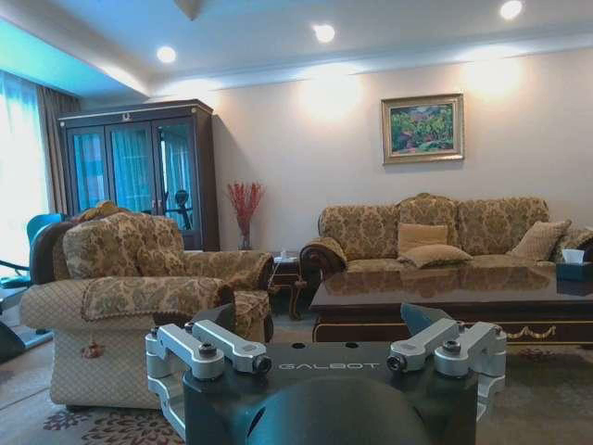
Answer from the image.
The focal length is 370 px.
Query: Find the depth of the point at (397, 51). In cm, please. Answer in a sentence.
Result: In this image, the depth of the point at (397, 51) is roughly 369.8 cm.
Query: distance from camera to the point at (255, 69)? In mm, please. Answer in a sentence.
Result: From where the picture was taken, the point at (255, 69) is about 3942 mm away.
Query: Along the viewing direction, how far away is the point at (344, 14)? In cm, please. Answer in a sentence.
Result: The range from the camera to the point at (344, 14) is 305.9 cm.
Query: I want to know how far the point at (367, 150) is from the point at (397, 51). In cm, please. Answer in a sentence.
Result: The segment joining the point at (367, 150) and the point at (397, 51) has a length of 103.9 cm.
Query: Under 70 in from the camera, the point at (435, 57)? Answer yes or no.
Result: No
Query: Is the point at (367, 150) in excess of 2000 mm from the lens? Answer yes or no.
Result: Yes
